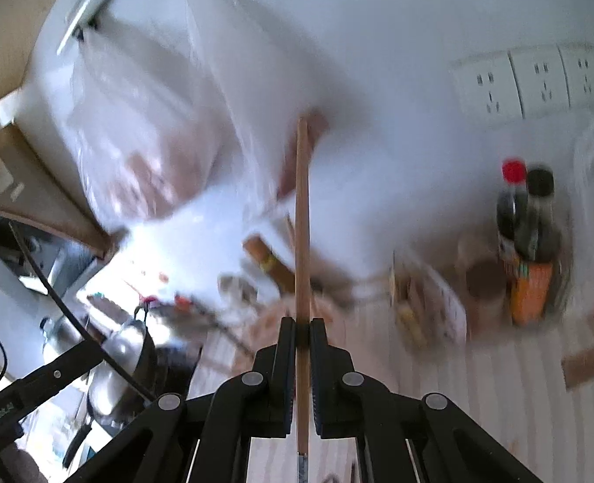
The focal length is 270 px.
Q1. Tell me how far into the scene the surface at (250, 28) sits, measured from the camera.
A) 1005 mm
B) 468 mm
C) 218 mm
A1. C) 218 mm

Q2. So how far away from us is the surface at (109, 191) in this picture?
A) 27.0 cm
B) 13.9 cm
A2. A) 27.0 cm

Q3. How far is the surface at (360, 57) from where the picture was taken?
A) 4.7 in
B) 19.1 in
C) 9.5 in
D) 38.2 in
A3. C) 9.5 in

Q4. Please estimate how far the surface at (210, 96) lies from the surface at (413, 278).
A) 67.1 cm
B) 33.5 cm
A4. B) 33.5 cm

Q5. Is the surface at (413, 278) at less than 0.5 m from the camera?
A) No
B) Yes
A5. B) Yes

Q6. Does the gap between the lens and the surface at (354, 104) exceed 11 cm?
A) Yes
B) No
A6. A) Yes

